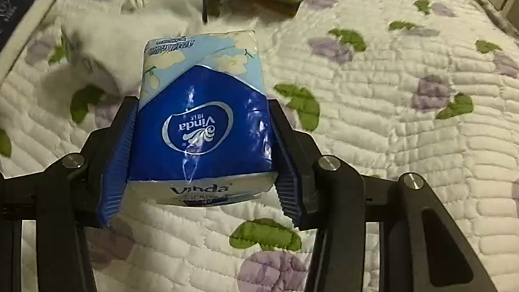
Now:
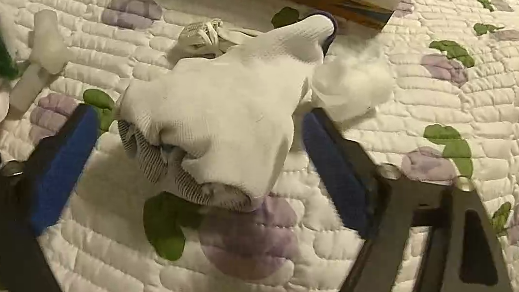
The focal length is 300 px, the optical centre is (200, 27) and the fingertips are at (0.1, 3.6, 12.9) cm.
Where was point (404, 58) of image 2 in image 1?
[295, 37]
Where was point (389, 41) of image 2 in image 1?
[292, 25]
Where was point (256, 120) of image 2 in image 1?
[122, 36]
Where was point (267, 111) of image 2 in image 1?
[134, 34]
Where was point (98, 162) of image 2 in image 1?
[58, 72]
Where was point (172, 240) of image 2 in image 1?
[81, 112]
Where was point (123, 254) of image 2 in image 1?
[56, 122]
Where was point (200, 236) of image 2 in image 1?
[96, 109]
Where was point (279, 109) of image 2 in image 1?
[145, 35]
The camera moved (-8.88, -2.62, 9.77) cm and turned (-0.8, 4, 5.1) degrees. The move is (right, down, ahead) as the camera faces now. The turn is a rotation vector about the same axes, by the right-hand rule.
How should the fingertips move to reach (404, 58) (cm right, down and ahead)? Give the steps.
In image 1: (295, 37)
Lens distortion: too large to triangulate
Depth ≈ 20.1 cm
Right of the camera ≈ 16.6 cm
Down from the camera ≈ 2.5 cm
Offset = (right, down, depth) − fingertips = (16.6, 2.5, 20.1) − (0.1, 3.6, 12.9) = (16.5, -1.1, 7.2) cm
Is that point where the fingertips would close? no
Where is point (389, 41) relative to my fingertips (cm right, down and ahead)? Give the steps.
In image 1: (292, 25)
Lens distortion: too large to triangulate
Depth ≈ 22.3 cm
Right of the camera ≈ 16.5 cm
Down from the camera ≈ 1.3 cm
Offset = (right, down, depth) − fingertips = (16.5, 1.3, 22.3) − (0.1, 3.6, 12.9) = (16.4, -2.3, 9.4) cm
Is that point where the fingertips would close? no
